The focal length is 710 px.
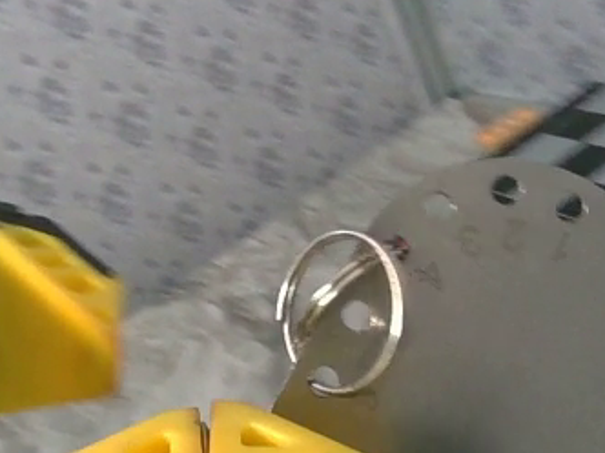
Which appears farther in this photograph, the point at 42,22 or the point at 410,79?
the point at 410,79

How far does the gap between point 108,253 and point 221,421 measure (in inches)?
27.75

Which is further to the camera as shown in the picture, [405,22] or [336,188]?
[405,22]

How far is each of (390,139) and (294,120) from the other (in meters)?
0.138

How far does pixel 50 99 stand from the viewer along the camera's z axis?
686 mm

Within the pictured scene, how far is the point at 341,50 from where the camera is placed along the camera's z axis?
0.838m

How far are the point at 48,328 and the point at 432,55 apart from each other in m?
0.762

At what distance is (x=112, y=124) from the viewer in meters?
0.725

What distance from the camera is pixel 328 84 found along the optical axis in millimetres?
842

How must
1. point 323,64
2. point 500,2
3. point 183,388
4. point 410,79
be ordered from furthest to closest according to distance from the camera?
point 410,79, point 323,64, point 500,2, point 183,388

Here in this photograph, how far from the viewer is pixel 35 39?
664 millimetres

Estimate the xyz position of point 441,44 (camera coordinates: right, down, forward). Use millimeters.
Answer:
(165, -219, 872)

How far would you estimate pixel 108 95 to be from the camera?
71.5cm

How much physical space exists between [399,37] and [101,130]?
1.250 ft

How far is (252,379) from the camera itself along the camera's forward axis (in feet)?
1.911

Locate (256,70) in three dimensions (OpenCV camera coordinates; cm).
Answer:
(-5.2, -17.6, 79.1)

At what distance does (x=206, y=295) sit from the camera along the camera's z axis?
0.713 m

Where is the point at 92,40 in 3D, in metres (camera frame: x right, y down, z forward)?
(-0.213, -0.189, 0.692)

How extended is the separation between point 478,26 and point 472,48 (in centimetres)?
3.6

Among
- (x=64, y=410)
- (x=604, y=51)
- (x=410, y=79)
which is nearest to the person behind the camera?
(x=64, y=410)

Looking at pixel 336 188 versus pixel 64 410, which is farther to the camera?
pixel 336 188

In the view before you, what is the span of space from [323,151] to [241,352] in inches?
12.79

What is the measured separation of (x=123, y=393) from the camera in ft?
2.071
